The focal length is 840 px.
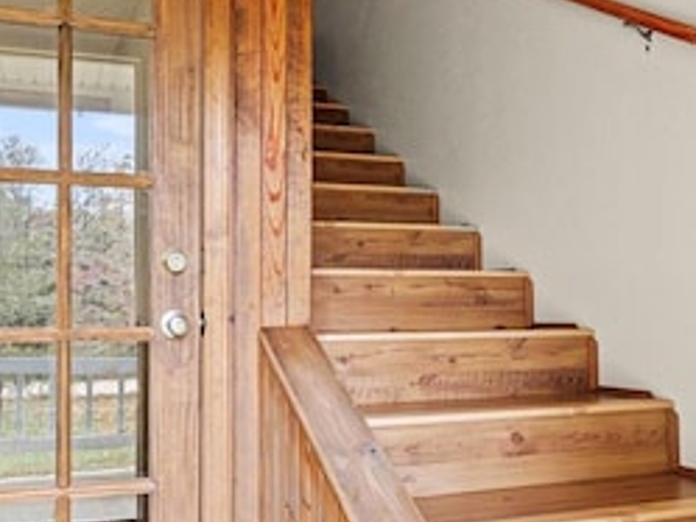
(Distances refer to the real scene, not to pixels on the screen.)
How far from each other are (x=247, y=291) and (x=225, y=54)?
55 cm

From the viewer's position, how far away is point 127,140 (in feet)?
6.33

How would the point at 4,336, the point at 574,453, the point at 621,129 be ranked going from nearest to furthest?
1. the point at 4,336
2. the point at 574,453
3. the point at 621,129

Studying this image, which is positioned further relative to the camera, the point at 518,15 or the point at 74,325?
the point at 518,15

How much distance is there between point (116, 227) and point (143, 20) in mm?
480

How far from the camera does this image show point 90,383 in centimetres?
186

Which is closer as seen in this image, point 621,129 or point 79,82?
point 79,82

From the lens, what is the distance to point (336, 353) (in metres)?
2.14

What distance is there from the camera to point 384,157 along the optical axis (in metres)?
3.55

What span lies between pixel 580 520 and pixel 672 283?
0.84m

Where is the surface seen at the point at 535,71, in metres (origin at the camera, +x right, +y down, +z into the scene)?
(0.60, -0.61, 2.84)

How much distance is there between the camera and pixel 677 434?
225 cm

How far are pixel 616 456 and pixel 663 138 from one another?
0.87m

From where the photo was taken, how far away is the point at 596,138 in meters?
2.58

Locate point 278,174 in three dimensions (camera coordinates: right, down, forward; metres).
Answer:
(-0.17, -0.20, 2.02)

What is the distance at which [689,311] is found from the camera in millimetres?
2250

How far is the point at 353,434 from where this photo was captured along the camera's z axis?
165cm

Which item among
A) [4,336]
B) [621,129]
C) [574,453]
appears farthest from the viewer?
[621,129]

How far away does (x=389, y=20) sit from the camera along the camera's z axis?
3750mm

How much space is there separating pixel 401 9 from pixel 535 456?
2.24 meters

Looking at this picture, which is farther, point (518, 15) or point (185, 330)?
point (518, 15)

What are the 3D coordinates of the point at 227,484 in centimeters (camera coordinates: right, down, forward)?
(-28, 53, 193)

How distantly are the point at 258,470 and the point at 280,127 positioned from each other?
2.68 ft
